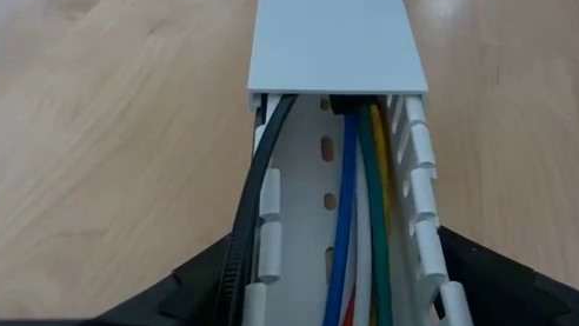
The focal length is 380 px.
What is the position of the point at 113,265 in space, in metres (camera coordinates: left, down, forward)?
(0.059, 0.034, 0.129)

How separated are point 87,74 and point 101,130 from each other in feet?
0.130

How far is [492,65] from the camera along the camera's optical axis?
18.4 centimetres

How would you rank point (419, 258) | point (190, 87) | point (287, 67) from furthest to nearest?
point (190, 87), point (287, 67), point (419, 258)

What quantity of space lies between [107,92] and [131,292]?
0.099m

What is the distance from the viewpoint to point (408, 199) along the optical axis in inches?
3.74

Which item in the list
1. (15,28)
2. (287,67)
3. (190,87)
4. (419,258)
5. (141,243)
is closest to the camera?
(419,258)

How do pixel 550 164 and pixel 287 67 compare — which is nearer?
pixel 287 67

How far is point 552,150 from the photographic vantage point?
5.93 inches

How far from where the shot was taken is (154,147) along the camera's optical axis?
15.9cm

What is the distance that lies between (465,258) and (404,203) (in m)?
0.022

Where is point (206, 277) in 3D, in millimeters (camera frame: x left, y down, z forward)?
(16, 22, 74)

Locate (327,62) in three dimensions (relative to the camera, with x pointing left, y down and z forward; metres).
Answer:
(-0.011, -0.029, 0.113)

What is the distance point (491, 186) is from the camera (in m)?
0.141

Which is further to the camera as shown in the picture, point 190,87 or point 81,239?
point 190,87

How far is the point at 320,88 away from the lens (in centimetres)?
10.7

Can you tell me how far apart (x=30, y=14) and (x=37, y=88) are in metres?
0.068

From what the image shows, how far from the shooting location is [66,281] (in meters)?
0.126

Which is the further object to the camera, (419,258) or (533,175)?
(533,175)

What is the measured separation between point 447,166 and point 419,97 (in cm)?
5.2

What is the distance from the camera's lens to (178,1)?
0.226m

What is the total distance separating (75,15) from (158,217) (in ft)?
0.486

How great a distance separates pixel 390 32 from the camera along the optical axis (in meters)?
0.122
